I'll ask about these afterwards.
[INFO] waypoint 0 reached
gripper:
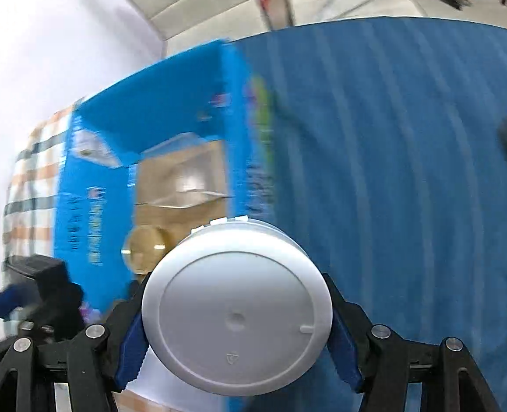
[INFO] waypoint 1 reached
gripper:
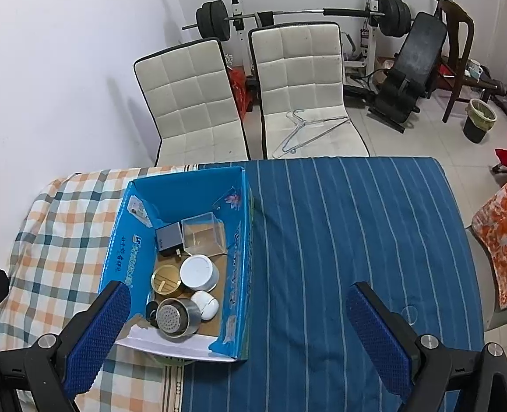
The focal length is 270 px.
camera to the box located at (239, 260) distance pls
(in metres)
around 0.432 metres
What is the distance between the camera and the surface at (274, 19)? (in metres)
around 1.660 metres
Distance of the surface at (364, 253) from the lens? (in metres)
around 0.486 metres
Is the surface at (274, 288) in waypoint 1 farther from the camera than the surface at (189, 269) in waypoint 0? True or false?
true
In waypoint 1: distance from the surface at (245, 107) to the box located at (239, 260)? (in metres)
around 1.556 metres
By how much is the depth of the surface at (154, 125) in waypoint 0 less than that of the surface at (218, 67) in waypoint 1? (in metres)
0.682 metres
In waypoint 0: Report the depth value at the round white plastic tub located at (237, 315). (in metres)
around 0.087 metres
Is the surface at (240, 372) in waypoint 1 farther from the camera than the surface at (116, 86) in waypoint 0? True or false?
true
